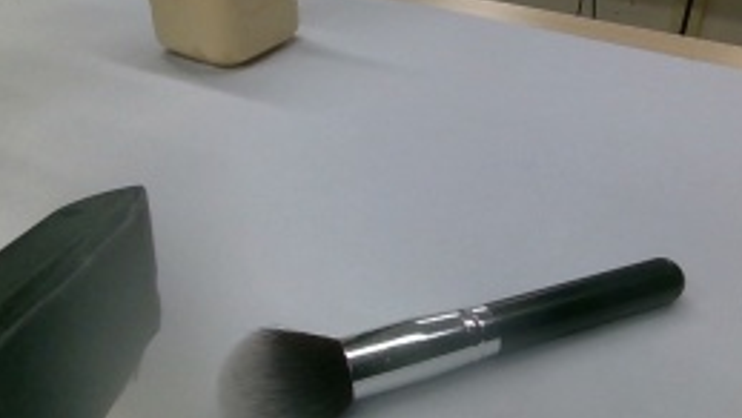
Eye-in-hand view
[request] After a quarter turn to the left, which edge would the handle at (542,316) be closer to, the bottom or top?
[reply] top
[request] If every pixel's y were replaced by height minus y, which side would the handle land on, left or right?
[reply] right
